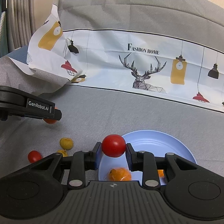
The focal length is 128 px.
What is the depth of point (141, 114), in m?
0.35
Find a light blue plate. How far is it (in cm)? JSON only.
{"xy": [167, 143], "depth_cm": 26.6}
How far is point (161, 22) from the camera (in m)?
0.37
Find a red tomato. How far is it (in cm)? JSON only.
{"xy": [113, 146], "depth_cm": 12.7}
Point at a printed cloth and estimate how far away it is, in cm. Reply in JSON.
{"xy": [150, 69], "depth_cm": 47.9}
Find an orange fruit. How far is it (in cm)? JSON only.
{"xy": [120, 174], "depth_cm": 19.5}
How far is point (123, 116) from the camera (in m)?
0.34
